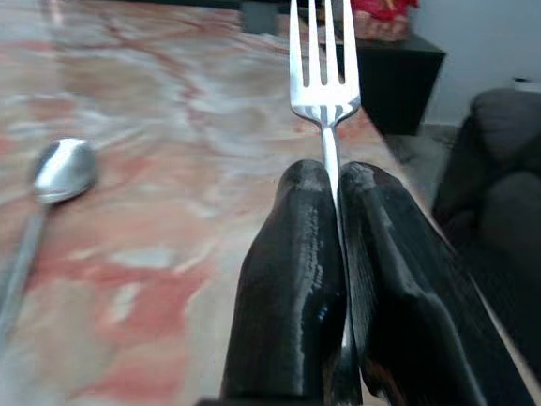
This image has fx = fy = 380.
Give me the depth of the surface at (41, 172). About 0.234 m from the camera.
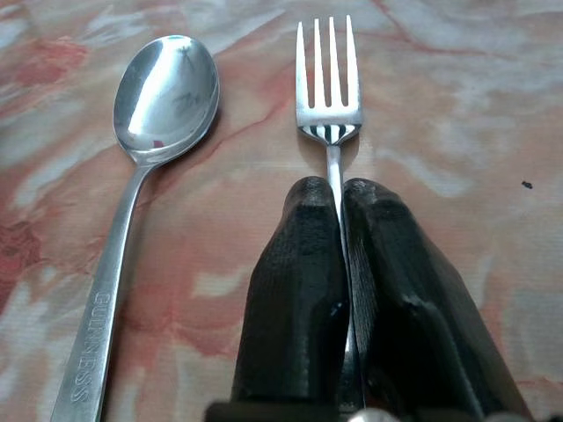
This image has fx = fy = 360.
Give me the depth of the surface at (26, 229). About 0.112 m from the camera.
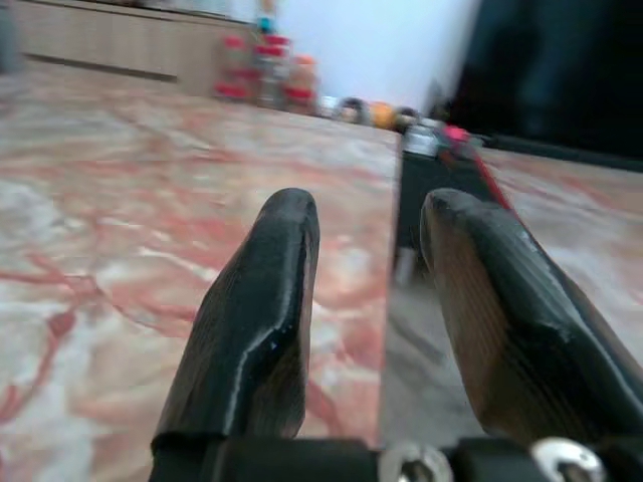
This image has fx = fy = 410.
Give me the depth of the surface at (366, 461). About 0.053 m from the camera.
